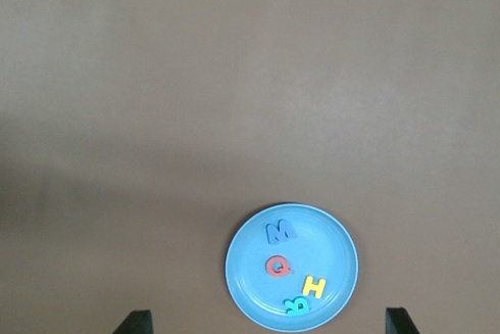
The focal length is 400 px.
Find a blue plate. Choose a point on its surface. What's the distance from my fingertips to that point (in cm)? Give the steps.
Where the fingertips would meet: pixel (270, 314), depth ≈ 16.4 cm
Blue plate: pixel (243, 292), depth ≈ 59.8 cm
Ahead = object depth - fingertip depth = 59.8 - 16.4 = 43.4 cm
Right of the fingertips ≈ -6.9 cm
Down from the fingertips ≈ 12.6 cm
Distance = √(ahead² + right² + down²) = √(43.4² + (-6.9)² + 12.6²) = 45.7 cm
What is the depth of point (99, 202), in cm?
58.5
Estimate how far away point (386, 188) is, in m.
0.605
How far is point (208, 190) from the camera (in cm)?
59.2
